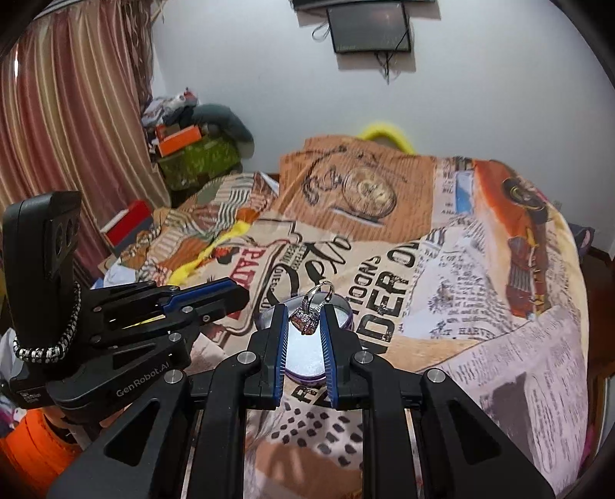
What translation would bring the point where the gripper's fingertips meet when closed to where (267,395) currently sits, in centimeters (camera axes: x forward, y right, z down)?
(-6.4, -1.1, 0.8)

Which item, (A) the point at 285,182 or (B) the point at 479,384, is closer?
(B) the point at 479,384

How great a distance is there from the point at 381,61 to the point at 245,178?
0.938 m

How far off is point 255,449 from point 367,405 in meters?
0.161

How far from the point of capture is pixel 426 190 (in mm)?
531

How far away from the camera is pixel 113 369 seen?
0.072 meters

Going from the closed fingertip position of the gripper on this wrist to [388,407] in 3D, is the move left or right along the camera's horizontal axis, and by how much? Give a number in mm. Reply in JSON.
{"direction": "right", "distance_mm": 24}

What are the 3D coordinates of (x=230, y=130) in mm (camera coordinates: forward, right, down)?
(1395, -463, -831)

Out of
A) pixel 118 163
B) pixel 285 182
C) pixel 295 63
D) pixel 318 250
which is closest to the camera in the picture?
pixel 318 250

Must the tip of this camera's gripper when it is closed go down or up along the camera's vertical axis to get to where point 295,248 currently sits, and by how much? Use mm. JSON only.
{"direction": "up", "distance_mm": 46}

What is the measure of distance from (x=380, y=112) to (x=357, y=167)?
841 millimetres

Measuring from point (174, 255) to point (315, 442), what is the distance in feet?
2.376

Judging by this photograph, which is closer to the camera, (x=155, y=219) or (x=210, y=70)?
(x=155, y=219)

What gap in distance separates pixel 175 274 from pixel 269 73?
4.435ft

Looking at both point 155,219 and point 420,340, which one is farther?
point 155,219

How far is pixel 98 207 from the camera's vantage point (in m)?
1.166

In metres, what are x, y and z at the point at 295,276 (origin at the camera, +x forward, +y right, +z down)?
(0.323, -0.005, 0.031)

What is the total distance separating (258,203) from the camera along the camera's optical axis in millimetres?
926

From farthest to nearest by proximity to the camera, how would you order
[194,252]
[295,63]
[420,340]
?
[295,63]
[194,252]
[420,340]

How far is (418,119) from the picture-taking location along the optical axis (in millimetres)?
1001

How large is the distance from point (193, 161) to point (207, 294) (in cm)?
145.0

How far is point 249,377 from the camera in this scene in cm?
7.1

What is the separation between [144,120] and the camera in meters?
1.324

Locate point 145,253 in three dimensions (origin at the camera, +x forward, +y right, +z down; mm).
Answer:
(738, -564, -1)

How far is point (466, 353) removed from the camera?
0.172m

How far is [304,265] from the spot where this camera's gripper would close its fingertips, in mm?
214

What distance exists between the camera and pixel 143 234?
810 millimetres
